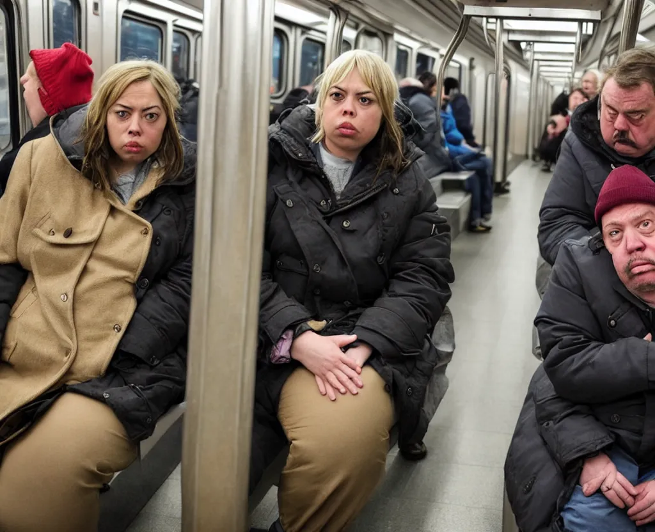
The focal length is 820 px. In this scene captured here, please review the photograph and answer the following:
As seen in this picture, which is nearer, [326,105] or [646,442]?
[646,442]

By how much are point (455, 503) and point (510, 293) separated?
2.98m

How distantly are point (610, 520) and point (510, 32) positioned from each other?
7.44 m

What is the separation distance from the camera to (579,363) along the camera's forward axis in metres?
1.88

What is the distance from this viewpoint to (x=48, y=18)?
3.92 m

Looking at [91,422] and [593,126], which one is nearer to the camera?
[91,422]

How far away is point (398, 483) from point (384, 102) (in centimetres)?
130

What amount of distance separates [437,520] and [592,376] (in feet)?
3.09

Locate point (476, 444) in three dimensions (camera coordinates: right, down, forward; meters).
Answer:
(0.57, 0.68, 3.13)

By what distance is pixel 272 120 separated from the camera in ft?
19.9

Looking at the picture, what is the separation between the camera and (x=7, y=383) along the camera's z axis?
2094 millimetres

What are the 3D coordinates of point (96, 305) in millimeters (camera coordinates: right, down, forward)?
(-602, 102, 2141)

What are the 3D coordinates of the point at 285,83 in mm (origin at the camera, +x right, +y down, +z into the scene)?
(-391, -1705, 7680)

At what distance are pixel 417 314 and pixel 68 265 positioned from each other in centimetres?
95

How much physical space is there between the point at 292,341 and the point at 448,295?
53cm

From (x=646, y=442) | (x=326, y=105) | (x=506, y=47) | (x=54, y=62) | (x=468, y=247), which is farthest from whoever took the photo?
(x=506, y=47)

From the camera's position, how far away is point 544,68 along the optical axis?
2002 centimetres

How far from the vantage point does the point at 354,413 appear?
2.11 metres

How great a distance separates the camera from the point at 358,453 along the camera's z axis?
6.82ft

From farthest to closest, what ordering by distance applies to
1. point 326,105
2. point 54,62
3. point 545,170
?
point 545,170
point 54,62
point 326,105

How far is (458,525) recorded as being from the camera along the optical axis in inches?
100

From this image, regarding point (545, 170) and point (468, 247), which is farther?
point (545, 170)

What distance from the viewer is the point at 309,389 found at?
216 centimetres
